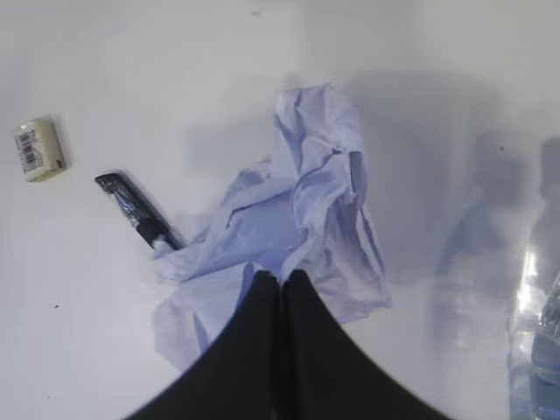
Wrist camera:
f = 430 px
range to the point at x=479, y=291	19.0cm
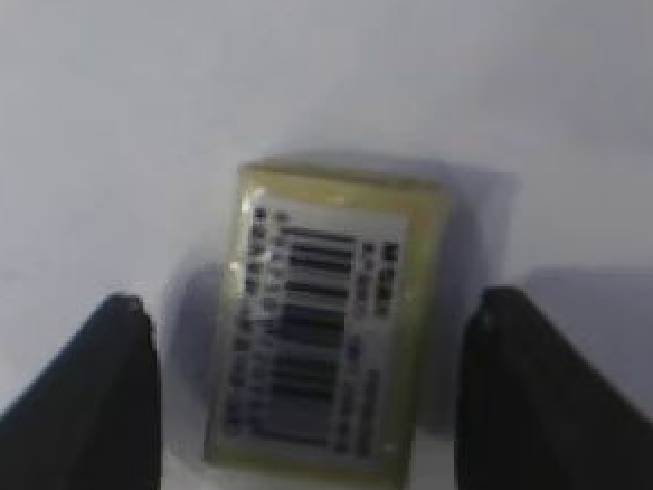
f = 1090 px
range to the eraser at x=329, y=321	11.1cm
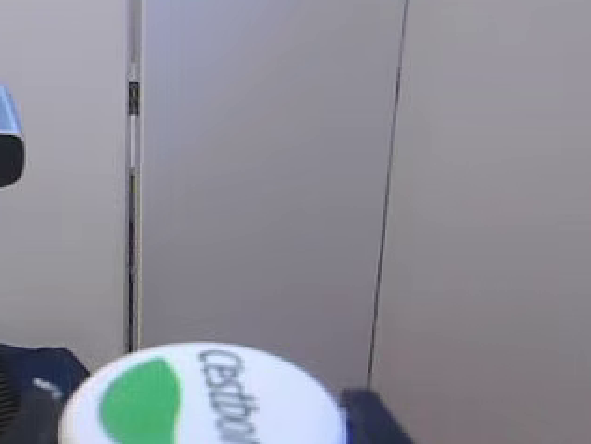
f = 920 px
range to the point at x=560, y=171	156.6cm
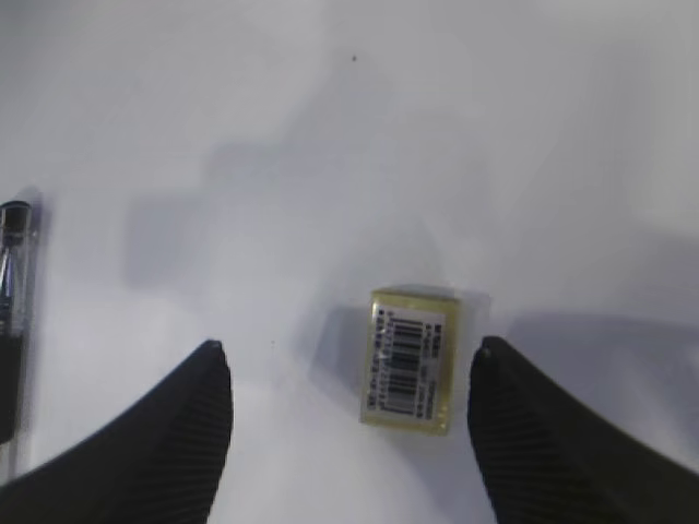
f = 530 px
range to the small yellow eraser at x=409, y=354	12.3cm
